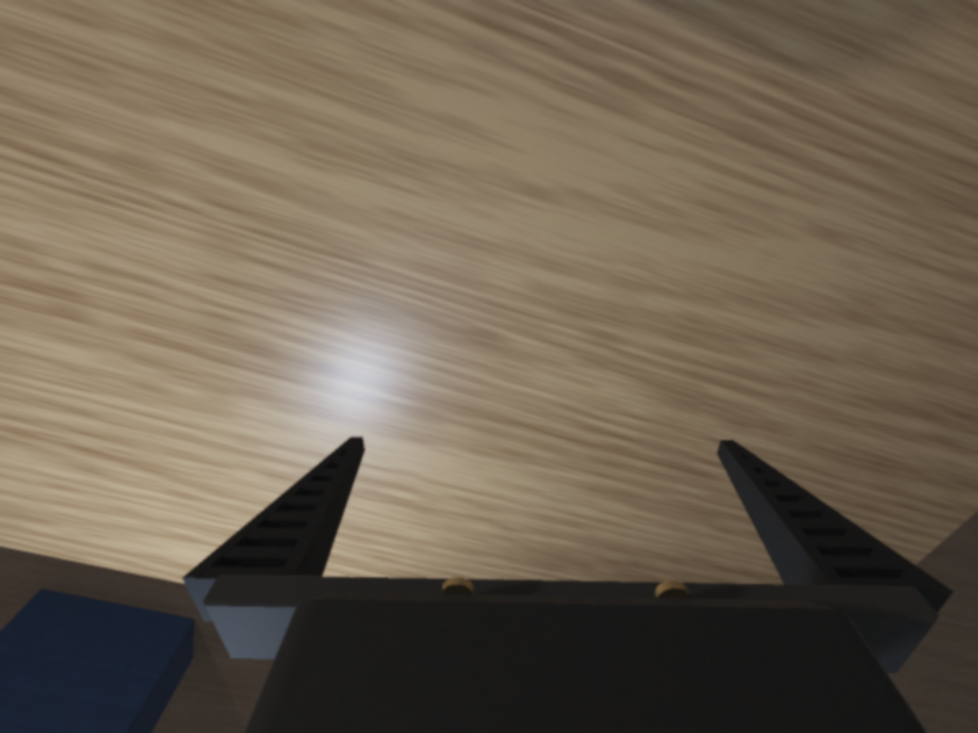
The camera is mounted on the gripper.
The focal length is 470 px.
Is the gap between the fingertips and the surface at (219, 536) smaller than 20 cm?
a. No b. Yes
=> a
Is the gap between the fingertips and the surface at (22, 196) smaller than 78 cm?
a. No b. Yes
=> b
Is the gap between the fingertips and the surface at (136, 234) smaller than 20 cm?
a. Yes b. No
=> b
